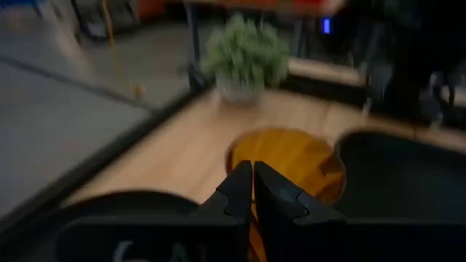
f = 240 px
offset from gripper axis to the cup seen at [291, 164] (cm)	right: 3 / down: 3
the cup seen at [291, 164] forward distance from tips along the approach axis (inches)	3
